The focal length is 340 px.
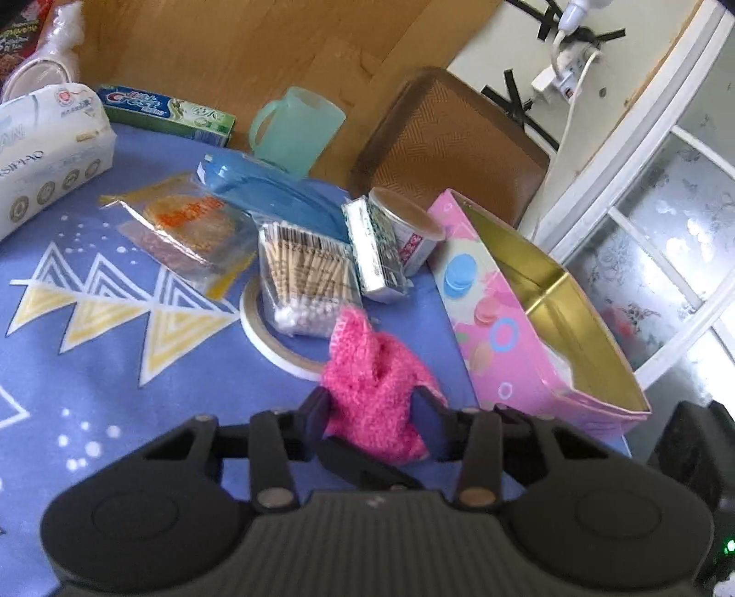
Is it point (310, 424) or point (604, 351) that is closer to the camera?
point (310, 424)

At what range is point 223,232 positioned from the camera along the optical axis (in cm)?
19.6

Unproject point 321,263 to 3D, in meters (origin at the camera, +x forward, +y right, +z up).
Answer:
(0.214, -0.035, 0.032)

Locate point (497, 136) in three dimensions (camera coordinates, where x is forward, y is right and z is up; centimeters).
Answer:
(48.7, 20.1, 29.3)

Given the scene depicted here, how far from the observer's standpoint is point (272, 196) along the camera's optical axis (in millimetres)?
236

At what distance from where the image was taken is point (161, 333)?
151 mm

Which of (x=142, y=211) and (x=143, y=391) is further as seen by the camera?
(x=142, y=211)

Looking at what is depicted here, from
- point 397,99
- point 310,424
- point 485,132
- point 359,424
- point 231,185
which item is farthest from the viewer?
point 485,132

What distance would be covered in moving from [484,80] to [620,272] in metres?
0.465

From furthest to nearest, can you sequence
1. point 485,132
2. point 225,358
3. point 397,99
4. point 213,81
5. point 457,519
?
point 485,132 → point 397,99 → point 213,81 → point 225,358 → point 457,519

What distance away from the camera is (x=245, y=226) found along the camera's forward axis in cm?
21.3

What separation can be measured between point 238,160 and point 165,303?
116 millimetres

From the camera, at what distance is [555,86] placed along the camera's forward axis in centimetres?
40.5

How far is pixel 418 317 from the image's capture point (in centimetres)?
29.6

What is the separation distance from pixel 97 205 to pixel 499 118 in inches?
22.01

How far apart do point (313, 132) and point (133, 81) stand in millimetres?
282

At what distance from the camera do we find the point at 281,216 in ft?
0.796

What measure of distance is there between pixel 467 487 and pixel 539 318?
53.7 centimetres

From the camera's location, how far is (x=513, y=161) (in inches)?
20.91

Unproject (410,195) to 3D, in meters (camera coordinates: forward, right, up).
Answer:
(0.525, 0.056, 0.189)

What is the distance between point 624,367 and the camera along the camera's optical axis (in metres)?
0.397

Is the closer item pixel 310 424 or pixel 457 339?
pixel 310 424

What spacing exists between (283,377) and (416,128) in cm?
42.0
